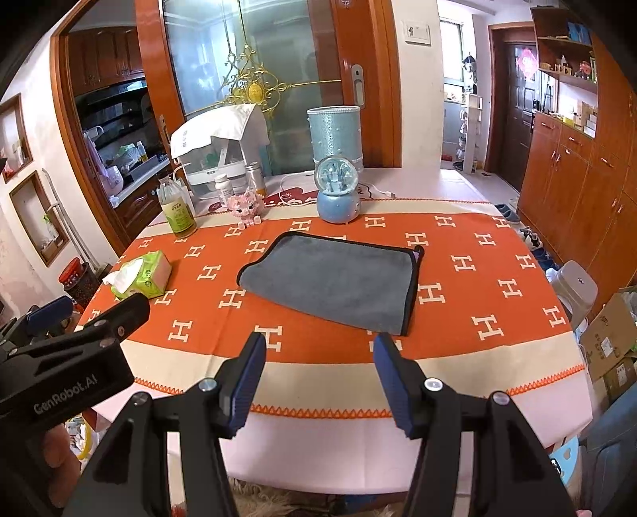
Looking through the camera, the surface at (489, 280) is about 37.4 cm away.
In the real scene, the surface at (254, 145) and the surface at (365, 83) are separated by 42.8 cm, point to point.
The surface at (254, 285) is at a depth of 41.0 cm.
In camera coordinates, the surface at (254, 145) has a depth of 71.4 cm.
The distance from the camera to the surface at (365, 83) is 60.7 cm.
